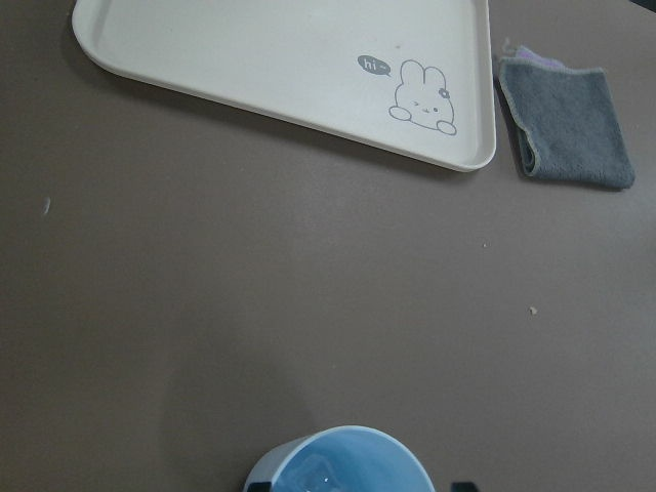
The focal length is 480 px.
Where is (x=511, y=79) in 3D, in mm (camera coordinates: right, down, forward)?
(160, -148, 415)

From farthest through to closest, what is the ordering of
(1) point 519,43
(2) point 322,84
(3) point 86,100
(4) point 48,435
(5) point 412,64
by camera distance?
(1) point 519,43, (5) point 412,64, (2) point 322,84, (3) point 86,100, (4) point 48,435

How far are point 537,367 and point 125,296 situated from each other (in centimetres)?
27.5

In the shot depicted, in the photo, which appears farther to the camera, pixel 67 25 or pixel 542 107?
pixel 542 107

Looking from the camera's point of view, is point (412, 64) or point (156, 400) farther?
point (412, 64)

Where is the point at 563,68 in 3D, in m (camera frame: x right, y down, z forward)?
(0.221, -0.170, 0.448)

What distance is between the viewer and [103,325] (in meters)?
0.248

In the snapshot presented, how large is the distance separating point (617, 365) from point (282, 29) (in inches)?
14.09

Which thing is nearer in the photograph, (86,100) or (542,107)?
(86,100)

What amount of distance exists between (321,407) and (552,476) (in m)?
0.167

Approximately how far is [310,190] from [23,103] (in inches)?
6.87

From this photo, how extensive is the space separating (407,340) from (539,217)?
16.5 centimetres

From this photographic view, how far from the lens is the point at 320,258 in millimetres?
304

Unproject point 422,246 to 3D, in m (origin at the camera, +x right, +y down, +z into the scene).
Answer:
(0.066, -0.002, 0.335)

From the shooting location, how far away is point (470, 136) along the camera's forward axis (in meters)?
0.384

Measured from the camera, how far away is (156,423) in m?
0.242

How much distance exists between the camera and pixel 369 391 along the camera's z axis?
28.7cm

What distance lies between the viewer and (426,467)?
0.284 m

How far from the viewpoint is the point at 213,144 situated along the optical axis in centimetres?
30.4

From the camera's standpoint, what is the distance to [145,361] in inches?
9.83

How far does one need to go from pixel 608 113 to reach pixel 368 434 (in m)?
0.404

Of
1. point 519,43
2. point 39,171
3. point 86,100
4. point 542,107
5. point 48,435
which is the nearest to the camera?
point 48,435

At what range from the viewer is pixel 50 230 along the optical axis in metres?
0.254
